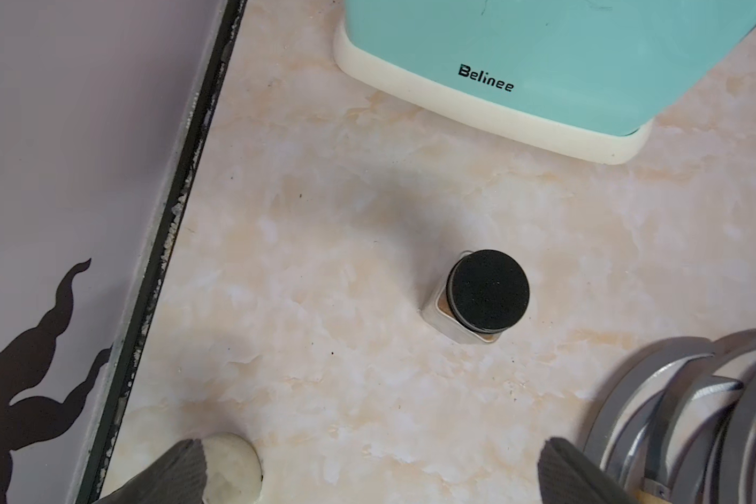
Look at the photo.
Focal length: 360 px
Would an arrow drawn from the gripper pointing toward the mint-green toaster at (547, 47) aim to the right or left?
=> right
To grab the mint-green toaster at (547, 47), should the gripper move toward the left or right side of the image?
=> right
